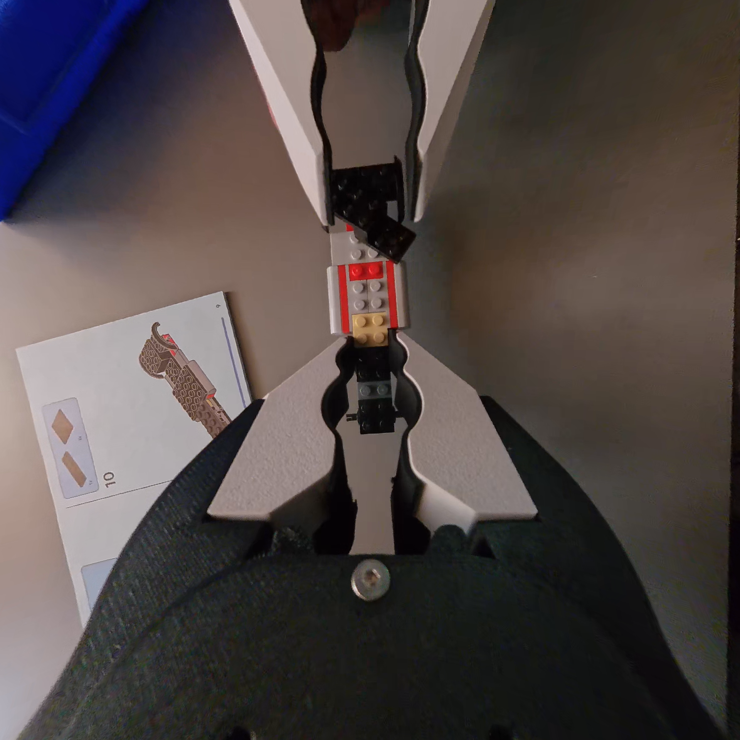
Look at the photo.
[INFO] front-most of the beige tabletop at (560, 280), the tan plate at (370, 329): the tan plate
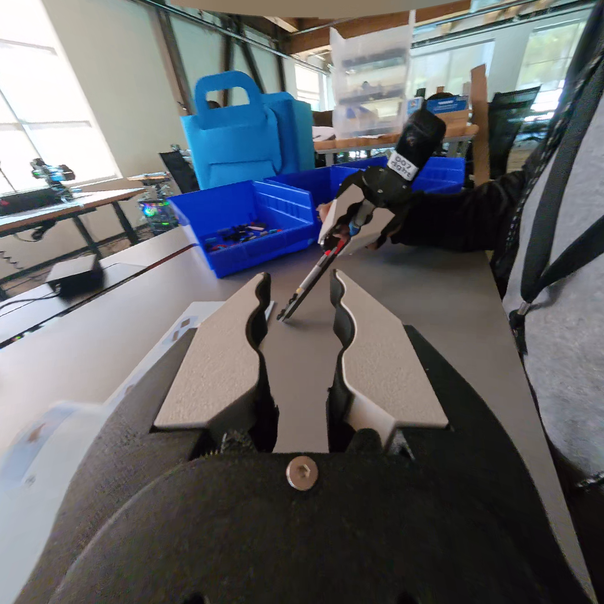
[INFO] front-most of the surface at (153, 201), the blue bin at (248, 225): the blue bin at (248, 225)
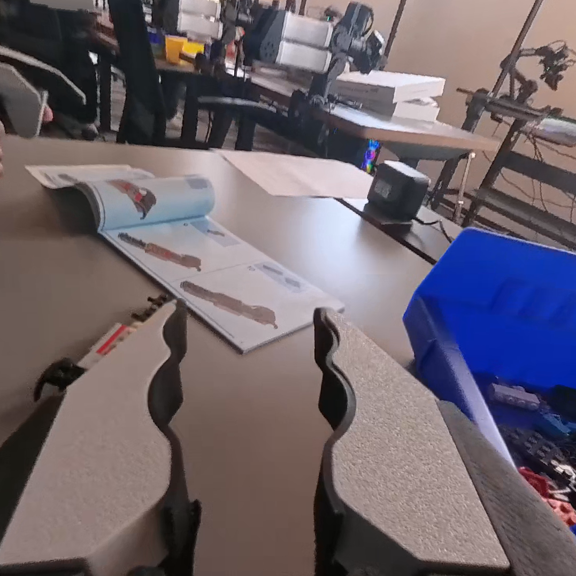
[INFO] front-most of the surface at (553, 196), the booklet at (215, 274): the booklet at (215, 274)
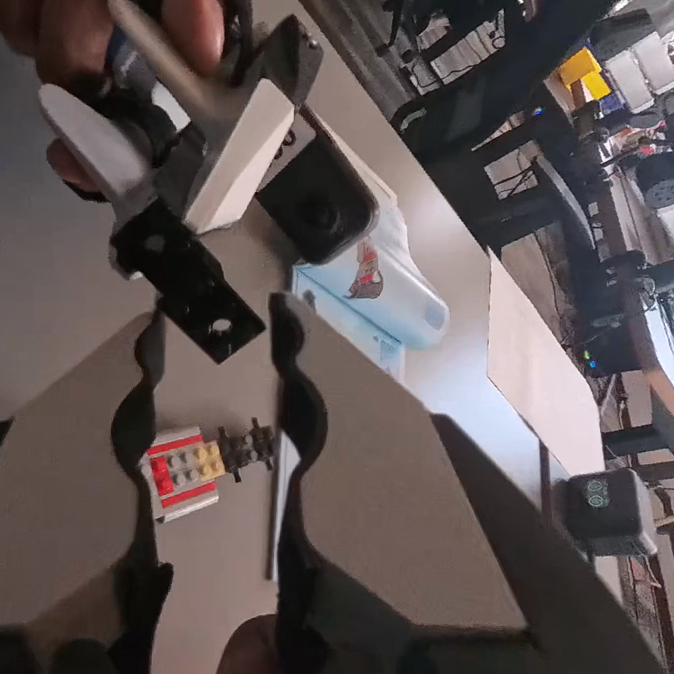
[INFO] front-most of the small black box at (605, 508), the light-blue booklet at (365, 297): the light-blue booklet
